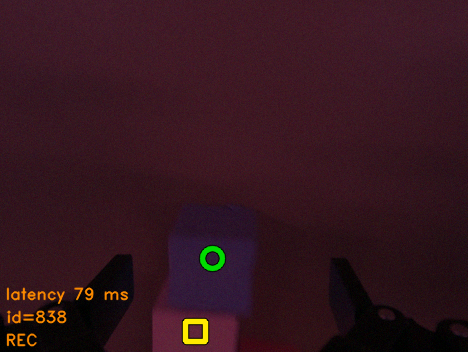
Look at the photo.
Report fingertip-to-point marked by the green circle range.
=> roughly 81 mm
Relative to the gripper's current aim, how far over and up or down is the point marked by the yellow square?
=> Slide 34 mm to the left and 87 mm down.
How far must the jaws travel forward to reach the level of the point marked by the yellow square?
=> The point marked by the yellow square: 84 mm.
